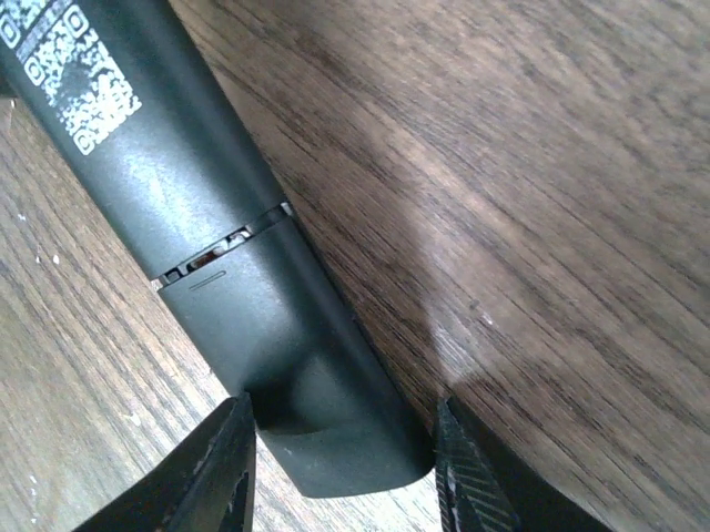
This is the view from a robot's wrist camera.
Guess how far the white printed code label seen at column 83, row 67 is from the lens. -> 7.4cm from the camera.
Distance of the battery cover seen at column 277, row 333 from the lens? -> Looks like 8.4cm.
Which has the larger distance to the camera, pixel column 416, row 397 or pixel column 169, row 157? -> Pixel column 416, row 397, I'd say.
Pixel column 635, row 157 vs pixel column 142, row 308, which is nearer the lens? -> Pixel column 635, row 157 is closest.
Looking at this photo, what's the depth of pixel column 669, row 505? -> I'd estimate 7.9cm.
